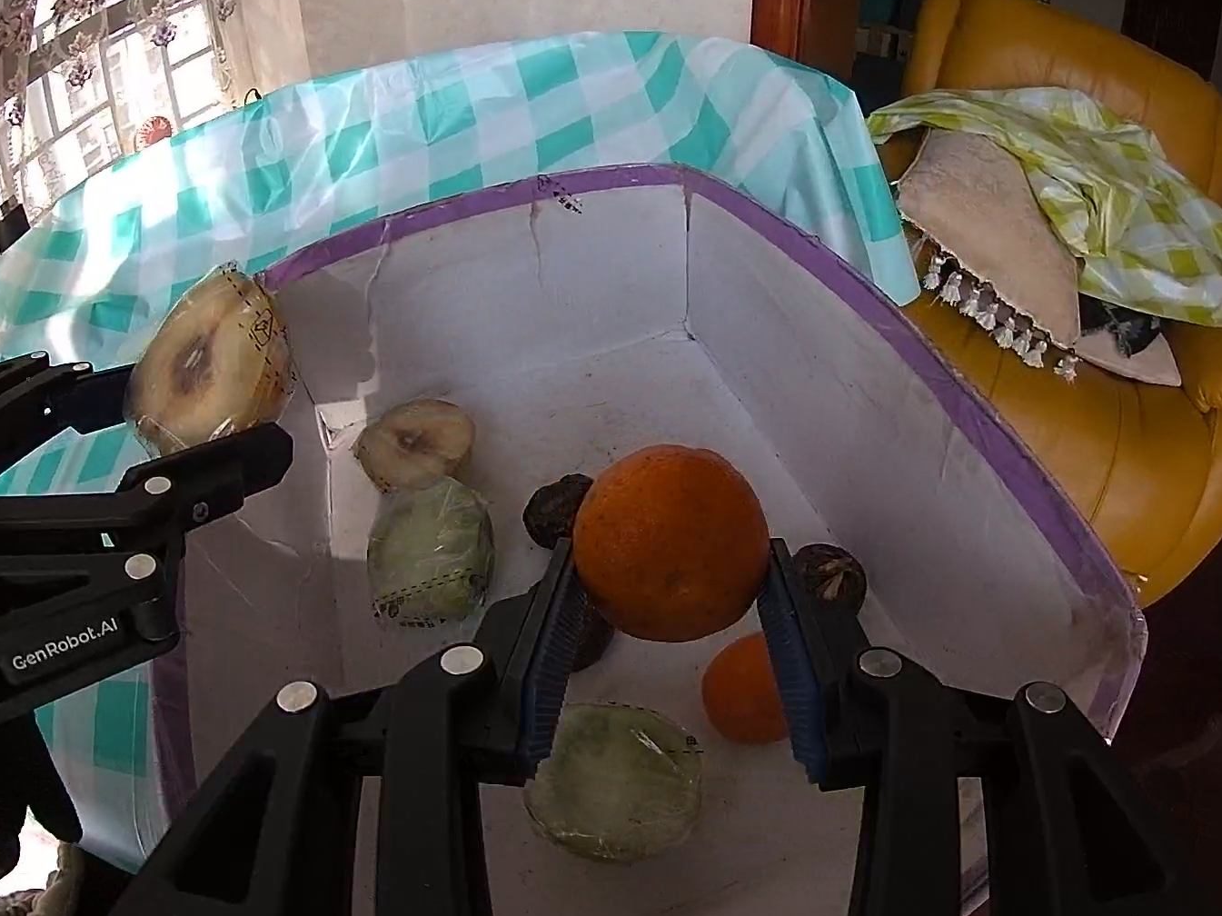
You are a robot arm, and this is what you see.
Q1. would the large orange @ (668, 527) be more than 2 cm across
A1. yes

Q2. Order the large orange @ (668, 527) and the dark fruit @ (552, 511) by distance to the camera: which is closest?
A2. the large orange

